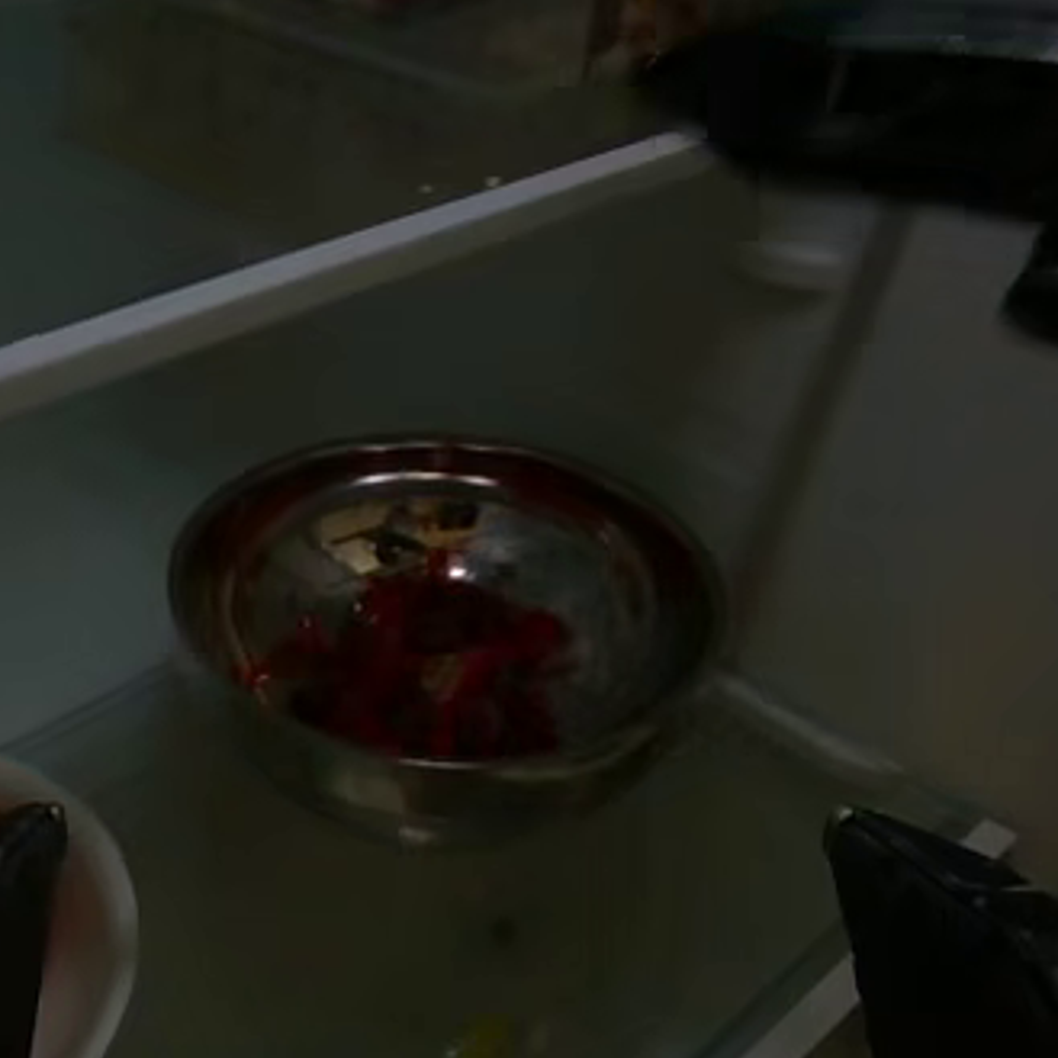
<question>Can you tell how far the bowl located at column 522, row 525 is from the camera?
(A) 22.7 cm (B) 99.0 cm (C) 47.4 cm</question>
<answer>C</answer>
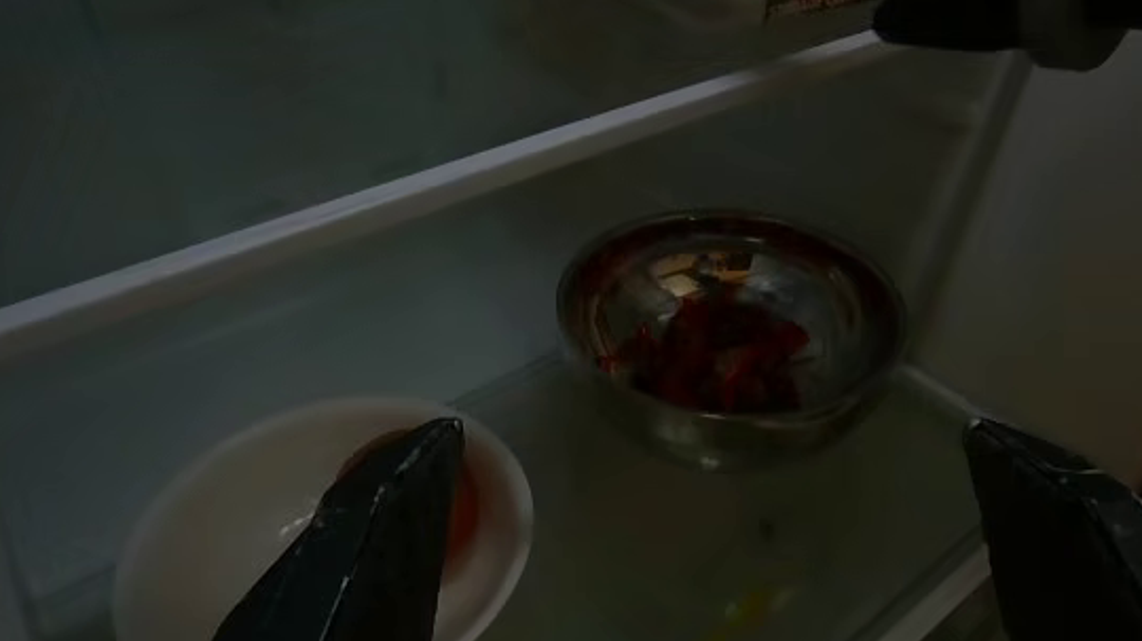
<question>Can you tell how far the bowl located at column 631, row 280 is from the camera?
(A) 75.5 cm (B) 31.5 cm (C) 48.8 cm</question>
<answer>C</answer>
